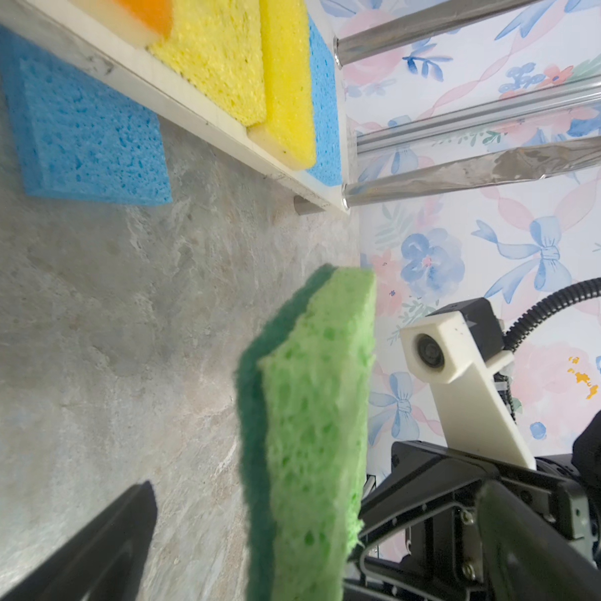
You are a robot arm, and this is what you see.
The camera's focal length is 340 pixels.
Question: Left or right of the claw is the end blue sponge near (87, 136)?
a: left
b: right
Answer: a: left

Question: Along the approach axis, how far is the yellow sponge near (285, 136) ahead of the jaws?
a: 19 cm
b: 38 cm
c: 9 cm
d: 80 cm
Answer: a: 19 cm

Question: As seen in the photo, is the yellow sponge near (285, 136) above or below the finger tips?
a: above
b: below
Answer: a: above

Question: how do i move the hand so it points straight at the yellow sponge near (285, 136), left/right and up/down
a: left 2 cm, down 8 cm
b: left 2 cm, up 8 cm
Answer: b: left 2 cm, up 8 cm

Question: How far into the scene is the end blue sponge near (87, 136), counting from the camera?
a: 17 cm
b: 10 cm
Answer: a: 17 cm

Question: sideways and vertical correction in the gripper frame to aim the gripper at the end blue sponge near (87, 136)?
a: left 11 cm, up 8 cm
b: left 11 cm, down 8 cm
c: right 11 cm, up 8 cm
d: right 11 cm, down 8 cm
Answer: a: left 11 cm, up 8 cm

